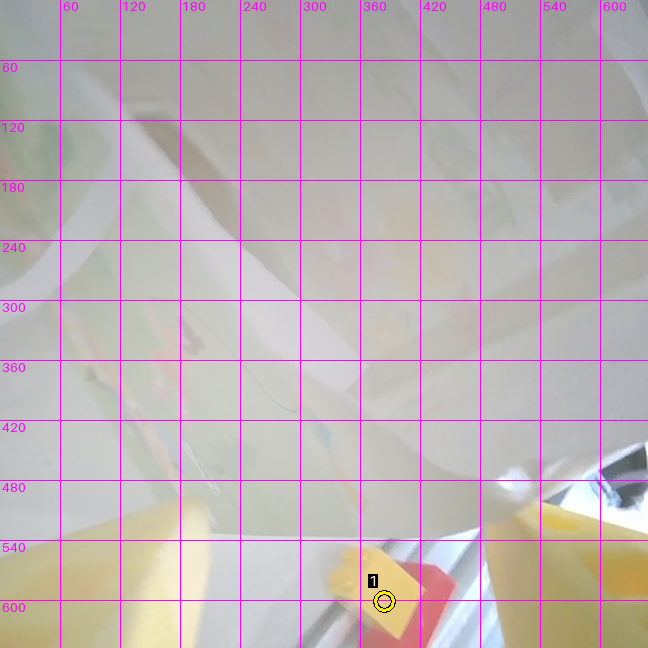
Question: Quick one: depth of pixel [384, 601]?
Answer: 0.296 m.

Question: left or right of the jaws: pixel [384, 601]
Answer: Right.

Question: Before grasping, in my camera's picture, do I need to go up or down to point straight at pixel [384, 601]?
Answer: Down.

